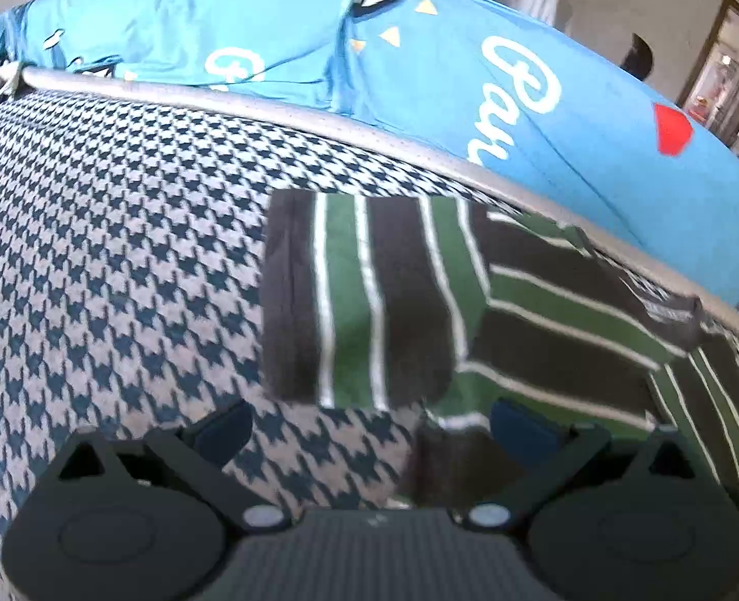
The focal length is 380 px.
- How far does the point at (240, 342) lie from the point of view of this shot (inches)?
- 7.9 in.
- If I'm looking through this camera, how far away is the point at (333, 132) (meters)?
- 0.340 m.
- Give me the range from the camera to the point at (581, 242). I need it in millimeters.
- 292 mm.
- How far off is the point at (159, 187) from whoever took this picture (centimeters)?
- 26.1 cm.
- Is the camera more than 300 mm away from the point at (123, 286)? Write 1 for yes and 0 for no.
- 0
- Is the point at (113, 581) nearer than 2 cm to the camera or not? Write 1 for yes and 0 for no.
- 0
